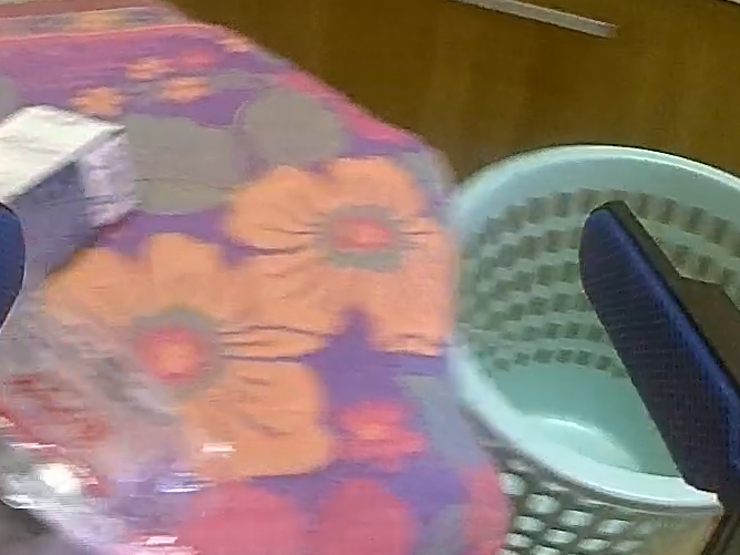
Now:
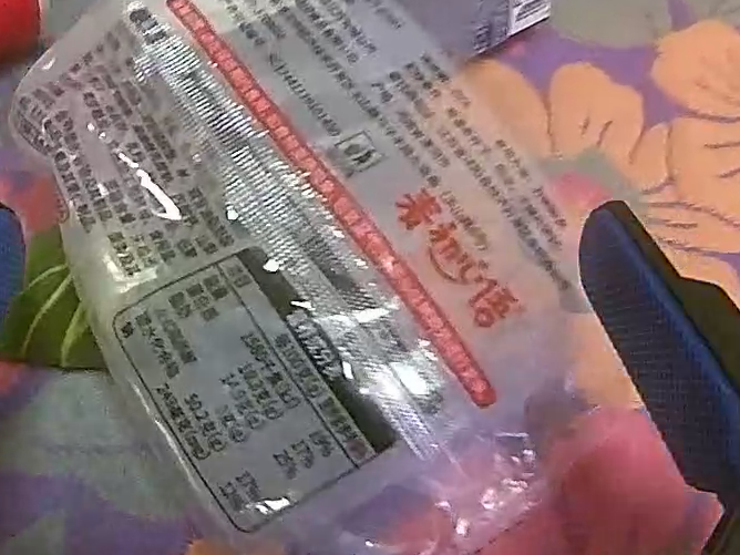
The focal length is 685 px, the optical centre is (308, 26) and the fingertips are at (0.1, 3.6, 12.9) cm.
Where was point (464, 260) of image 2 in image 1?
[63, 409]
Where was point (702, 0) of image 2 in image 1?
[274, 148]
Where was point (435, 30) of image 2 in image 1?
[38, 240]
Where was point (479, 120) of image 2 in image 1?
[55, 314]
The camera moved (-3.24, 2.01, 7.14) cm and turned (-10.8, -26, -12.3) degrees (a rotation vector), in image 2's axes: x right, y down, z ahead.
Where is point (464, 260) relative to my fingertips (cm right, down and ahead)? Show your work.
Same point in image 1: (63, 409)
Lens distortion: too large to triangulate
Estimated depth ≈ 11.4 cm
Right of the camera ≈ 2.8 cm
Down from the camera ≈ 4.2 cm
From the fingertips = (right, down, depth) - fingertips = (2.8, 4.2, 11.4) - (0.1, 3.6, 12.9) = (2.7, 0.6, -1.5) cm
If I closed now, would that point be between the fingertips? maybe
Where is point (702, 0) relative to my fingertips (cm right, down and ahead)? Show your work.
Same point in image 1: (274, 148)
Lens distortion: too large to triangulate
Estimated depth ≈ 23.9 cm
Right of the camera ≈ 15.6 cm
Down from the camera ≈ -1.0 cm
From the fingertips = (right, down, depth) - fingertips = (15.6, -1.0, 23.9) - (0.1, 3.6, 12.9) = (15.5, -4.6, 11.0) cm
If I closed now, would that point be between the fingertips? no
